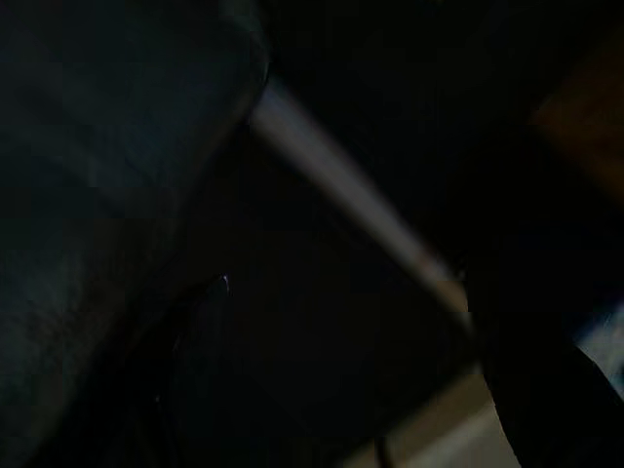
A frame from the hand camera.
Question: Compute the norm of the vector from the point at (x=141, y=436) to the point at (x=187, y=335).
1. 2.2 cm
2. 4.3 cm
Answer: 1

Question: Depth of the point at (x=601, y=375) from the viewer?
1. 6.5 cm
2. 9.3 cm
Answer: 1

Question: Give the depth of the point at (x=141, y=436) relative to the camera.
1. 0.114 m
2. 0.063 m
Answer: 2

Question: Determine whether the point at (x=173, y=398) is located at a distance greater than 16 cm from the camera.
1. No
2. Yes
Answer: 1

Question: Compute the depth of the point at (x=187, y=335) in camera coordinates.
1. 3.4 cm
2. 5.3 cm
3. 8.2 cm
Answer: 3

